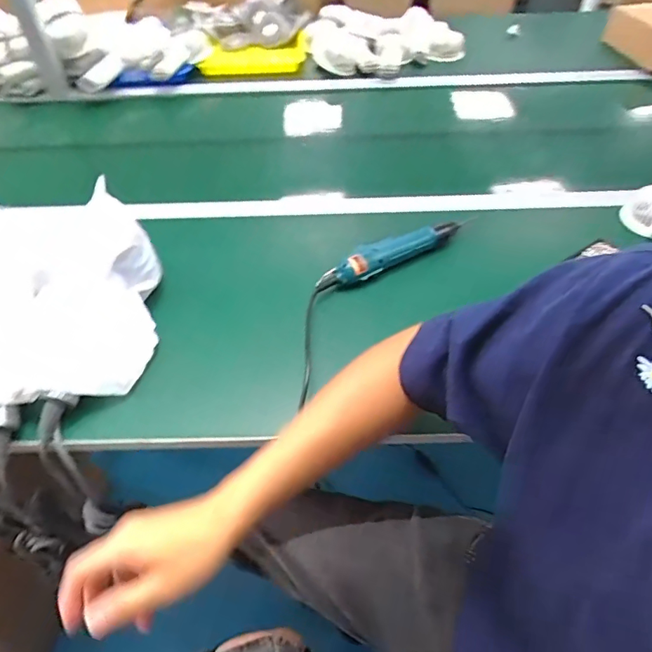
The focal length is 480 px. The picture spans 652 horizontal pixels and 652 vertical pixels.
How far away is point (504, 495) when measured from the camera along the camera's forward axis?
0.374 metres

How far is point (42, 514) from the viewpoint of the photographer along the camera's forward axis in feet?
2.046

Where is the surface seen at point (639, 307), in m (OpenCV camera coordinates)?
(0.157, -0.009, 0.245)

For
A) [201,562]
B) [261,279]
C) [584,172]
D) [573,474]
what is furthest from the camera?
[584,172]

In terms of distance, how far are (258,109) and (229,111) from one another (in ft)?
0.211

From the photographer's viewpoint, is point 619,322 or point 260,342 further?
point 260,342

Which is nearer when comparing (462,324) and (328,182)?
(462,324)

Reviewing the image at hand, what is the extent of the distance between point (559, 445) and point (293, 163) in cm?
81.2

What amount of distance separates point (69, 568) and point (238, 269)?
0.548m

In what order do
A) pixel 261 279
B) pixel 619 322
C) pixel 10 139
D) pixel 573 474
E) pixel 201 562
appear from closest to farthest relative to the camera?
pixel 619 322 < pixel 573 474 < pixel 201 562 < pixel 261 279 < pixel 10 139

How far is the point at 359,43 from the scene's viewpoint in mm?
1119

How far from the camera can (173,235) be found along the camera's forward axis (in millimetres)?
783

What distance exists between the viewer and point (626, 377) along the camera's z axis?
0.828ft

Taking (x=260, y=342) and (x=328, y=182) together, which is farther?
(x=328, y=182)

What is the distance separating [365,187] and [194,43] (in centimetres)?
49.6

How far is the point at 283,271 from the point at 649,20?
2.981 ft

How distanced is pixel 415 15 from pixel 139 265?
918 mm

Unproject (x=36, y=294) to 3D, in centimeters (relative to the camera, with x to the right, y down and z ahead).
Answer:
(-35.5, -3.8, 58.7)

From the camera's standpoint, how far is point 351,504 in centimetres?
67.5

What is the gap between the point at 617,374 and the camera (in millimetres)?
257

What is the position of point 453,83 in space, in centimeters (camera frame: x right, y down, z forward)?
(27.6, -52.8, 108.9)

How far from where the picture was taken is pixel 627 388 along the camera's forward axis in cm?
25.3

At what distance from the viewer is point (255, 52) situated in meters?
1.145
